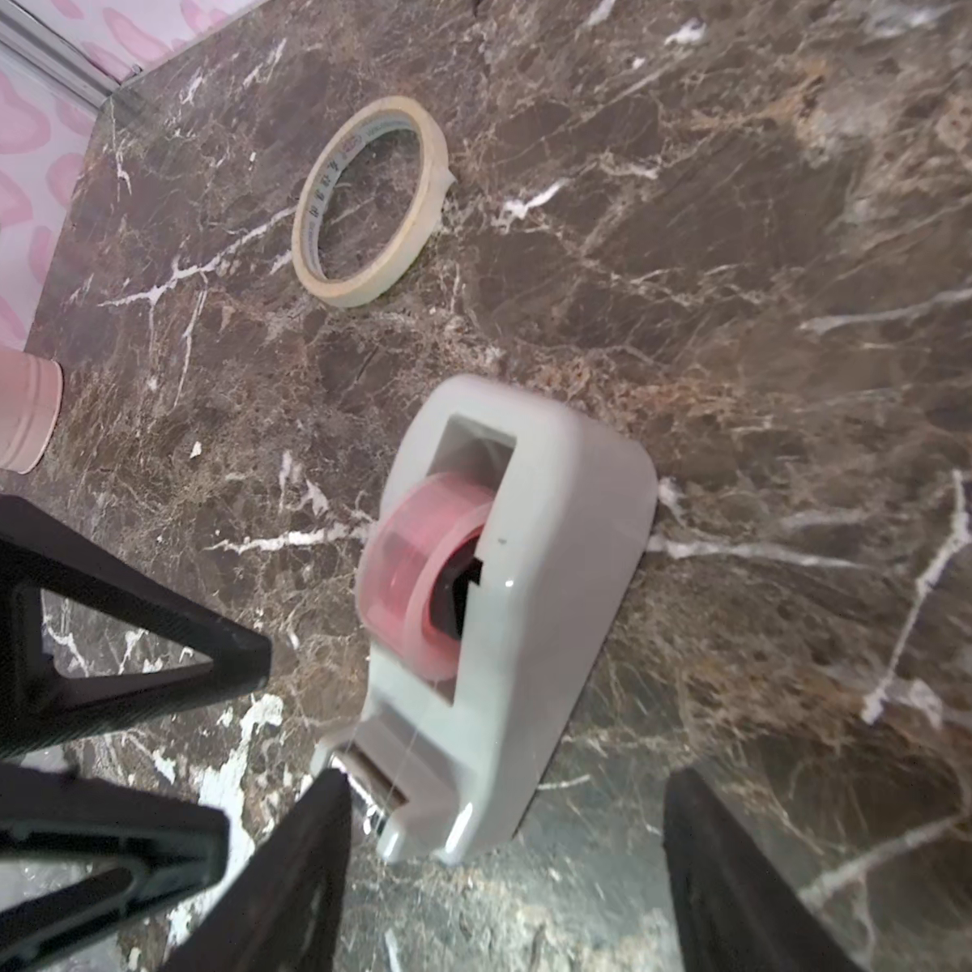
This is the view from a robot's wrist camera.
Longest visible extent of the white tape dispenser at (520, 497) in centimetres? ~10.7 cm.
